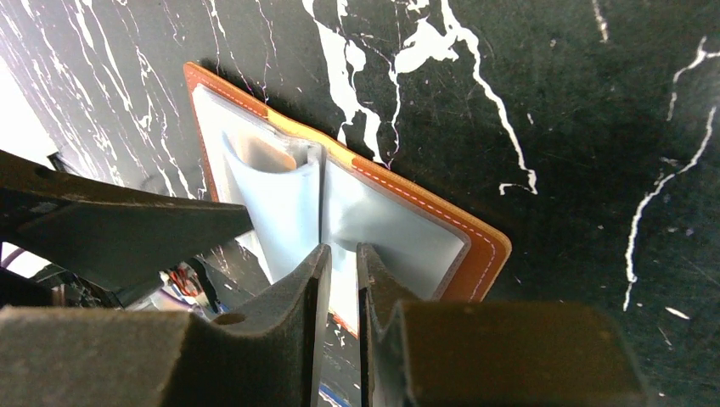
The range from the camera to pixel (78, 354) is 3 cm.
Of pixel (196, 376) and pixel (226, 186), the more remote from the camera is pixel (226, 186).
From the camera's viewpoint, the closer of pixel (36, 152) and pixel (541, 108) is pixel (541, 108).
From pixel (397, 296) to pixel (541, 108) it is 6 cm.
